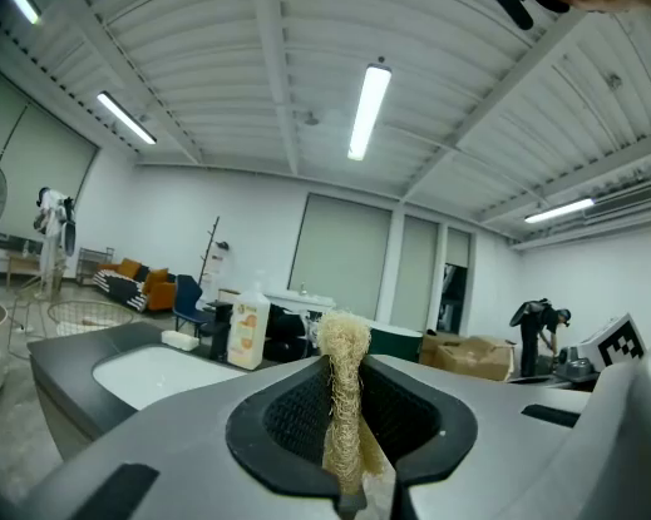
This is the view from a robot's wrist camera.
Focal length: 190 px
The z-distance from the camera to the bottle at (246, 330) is 0.54 m.
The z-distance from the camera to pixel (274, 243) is 3.16 m.
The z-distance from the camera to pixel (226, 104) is 1.90 m.
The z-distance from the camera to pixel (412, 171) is 2.60 m.
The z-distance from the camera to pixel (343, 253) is 3.29 m.
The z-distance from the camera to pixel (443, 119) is 1.55 m.
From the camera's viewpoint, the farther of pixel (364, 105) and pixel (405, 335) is pixel (405, 335).
